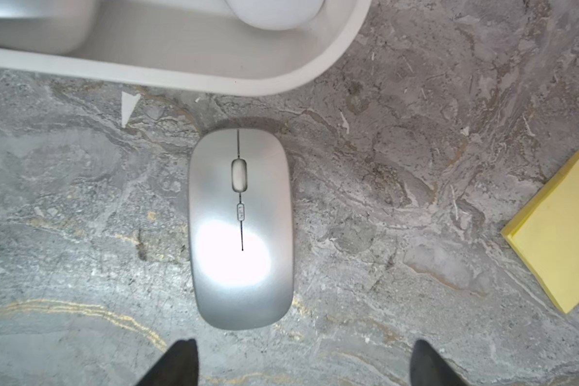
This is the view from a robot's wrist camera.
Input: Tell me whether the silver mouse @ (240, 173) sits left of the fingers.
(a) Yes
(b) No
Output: (a) Yes
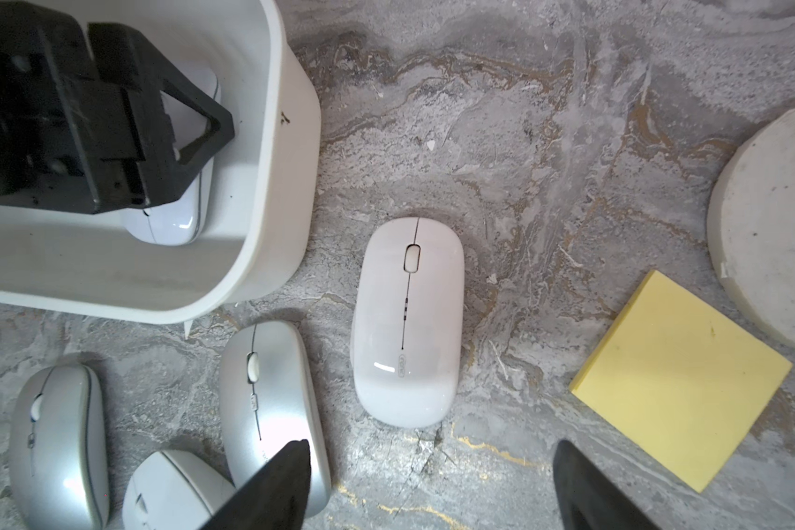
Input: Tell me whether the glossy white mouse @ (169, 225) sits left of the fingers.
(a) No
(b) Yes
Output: (b) Yes
